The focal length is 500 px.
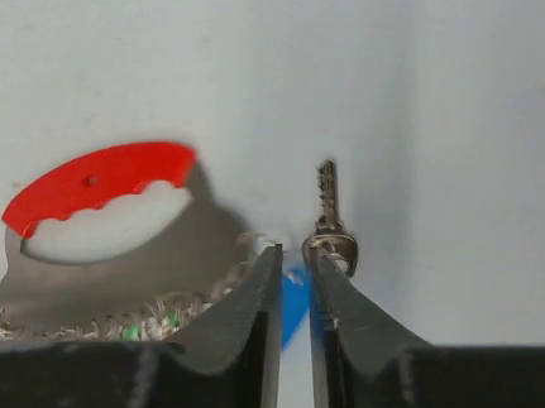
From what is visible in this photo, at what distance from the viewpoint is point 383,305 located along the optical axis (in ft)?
0.71

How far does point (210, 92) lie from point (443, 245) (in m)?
0.13

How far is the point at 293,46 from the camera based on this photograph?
0.752 feet

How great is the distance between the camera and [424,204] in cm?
21.1

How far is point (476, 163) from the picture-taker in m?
0.20

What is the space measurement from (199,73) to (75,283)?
12.8 centimetres

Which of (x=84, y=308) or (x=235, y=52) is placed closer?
(x=235, y=52)

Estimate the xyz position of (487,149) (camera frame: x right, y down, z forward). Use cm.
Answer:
(9.1, -2.3, 20.3)

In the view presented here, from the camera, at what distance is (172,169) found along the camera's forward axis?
9.79 inches

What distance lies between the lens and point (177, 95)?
0.814 feet

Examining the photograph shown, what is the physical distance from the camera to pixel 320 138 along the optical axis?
8.88 inches

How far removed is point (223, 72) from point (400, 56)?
84 millimetres

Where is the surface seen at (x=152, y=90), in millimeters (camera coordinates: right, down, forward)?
(-60, -57, 252)

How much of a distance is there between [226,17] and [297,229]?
0.354 ft

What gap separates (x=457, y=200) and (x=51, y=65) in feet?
0.72

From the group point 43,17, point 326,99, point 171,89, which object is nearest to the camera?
point 326,99

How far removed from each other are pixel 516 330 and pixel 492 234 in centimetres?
4.1

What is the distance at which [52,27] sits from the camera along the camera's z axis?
0.27 metres

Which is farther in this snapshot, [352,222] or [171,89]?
[171,89]

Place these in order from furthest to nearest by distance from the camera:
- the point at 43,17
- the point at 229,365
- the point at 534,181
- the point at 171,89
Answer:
the point at 43,17 > the point at 171,89 > the point at 534,181 > the point at 229,365

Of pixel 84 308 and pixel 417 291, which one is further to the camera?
pixel 84 308

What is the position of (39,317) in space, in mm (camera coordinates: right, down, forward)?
(-126, 62, 274)

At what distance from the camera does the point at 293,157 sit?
229 mm
